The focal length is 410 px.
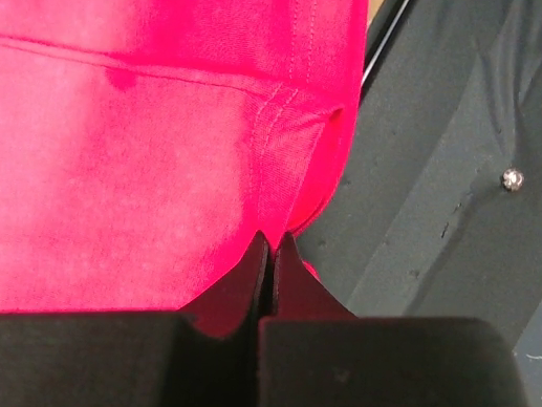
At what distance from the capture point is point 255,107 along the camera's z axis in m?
0.15

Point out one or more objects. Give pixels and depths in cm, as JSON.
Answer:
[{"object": "crimson t-shirt", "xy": [143, 91], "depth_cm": 15.7}]

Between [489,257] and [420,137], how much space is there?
0.06m

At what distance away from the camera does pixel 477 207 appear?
0.18m

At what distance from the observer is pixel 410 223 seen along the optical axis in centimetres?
17.6

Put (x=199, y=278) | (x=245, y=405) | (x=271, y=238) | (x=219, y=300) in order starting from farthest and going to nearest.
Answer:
(x=199, y=278), (x=271, y=238), (x=219, y=300), (x=245, y=405)

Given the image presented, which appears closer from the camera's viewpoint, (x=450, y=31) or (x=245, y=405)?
(x=245, y=405)

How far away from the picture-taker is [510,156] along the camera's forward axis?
0.569 ft

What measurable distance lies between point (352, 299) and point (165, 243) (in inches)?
3.28

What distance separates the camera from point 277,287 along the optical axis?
0.312 ft

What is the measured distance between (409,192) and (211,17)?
0.349 ft

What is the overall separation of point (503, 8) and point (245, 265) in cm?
15.3

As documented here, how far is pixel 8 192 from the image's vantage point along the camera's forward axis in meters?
0.16

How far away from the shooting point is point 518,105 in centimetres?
17.0

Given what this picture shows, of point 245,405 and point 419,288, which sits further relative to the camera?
point 419,288

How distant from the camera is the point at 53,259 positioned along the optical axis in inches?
6.48

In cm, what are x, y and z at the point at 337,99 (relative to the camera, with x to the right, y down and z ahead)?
(2.4, -3.8, 14.7)

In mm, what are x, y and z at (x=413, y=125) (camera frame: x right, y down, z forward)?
(60, -33, 169)
